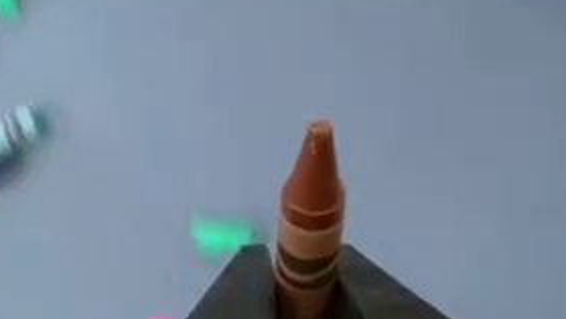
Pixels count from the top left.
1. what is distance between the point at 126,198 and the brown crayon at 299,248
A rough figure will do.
Just about 16 cm.
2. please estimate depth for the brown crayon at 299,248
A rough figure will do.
Close to 9 cm.
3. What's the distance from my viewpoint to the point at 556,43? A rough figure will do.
It's 24 cm away.
